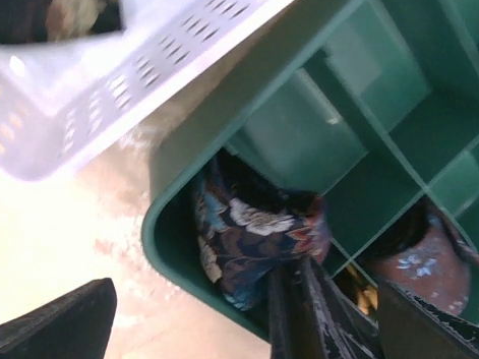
Is the white basket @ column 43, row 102 on the gripper's right or left side? Tell me briefly.
Answer: From what I can see, left.
After a 5 centimeters push forward along its pointing axis, is the end effector still shy of the white basket? (yes/no)
Answer: Yes
